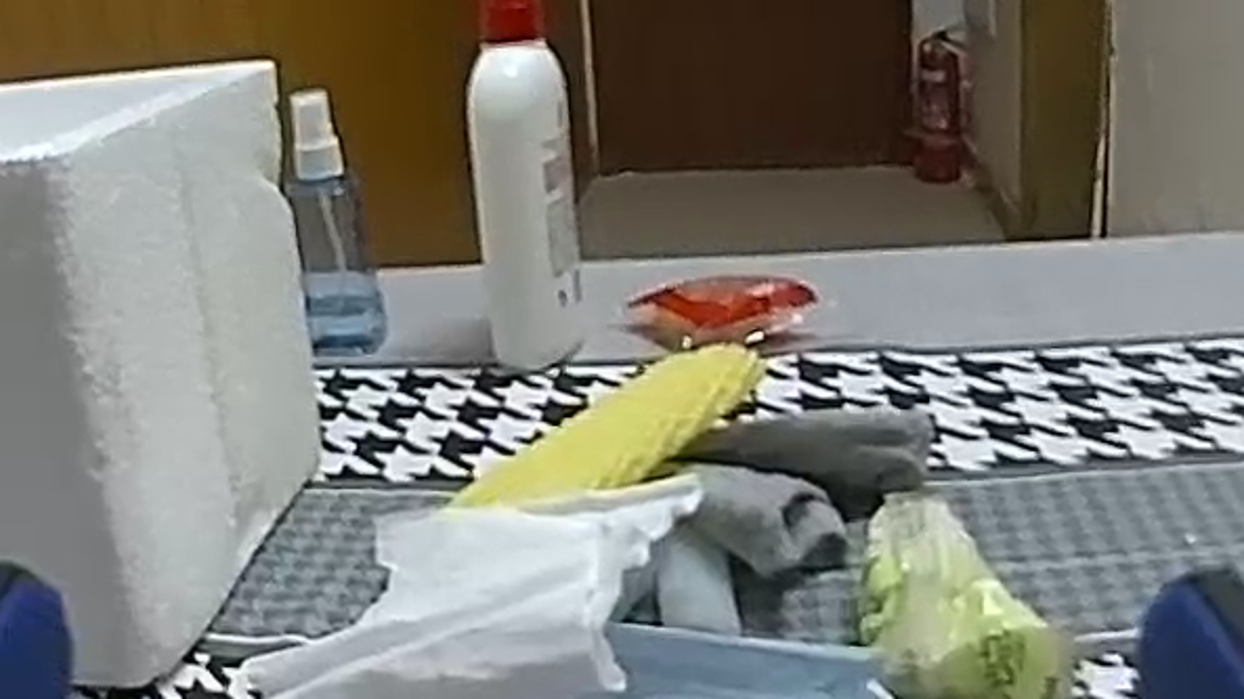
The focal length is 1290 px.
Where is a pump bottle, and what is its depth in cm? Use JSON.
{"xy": [521, 185], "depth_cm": 56.2}
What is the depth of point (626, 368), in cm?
57.6
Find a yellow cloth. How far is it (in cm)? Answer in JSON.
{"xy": [622, 427], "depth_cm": 42.2}
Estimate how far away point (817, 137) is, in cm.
410.7
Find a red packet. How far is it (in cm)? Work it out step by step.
Location: (720, 305)
Edges: (631, 320), (814, 301)
Span in the image = sqrt((814 - 631)**2 + (320 - 301)**2) = 184 px
Actual span ~ 8.9 cm
Distance = focal length * actual span / span in the image = 1290 * 8.9 / 184 = 62.4 cm
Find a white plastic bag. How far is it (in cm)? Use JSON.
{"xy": [475, 605], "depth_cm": 29.8}
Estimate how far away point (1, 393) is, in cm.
31.8
